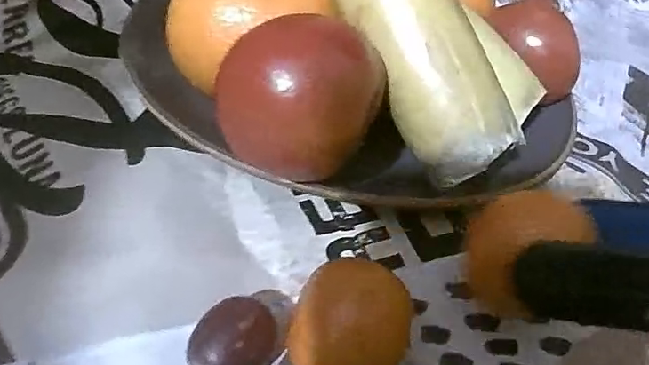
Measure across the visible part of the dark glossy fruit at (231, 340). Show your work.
Physical size ~ 2.5 cm
Edges: (189, 362), (276, 318)
Apparent size = sqrt((276 - 189)**2 + (362 - 318)**2) = 97 px
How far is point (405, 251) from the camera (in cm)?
17.5
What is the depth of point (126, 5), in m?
0.224
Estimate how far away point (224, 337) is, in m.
0.128
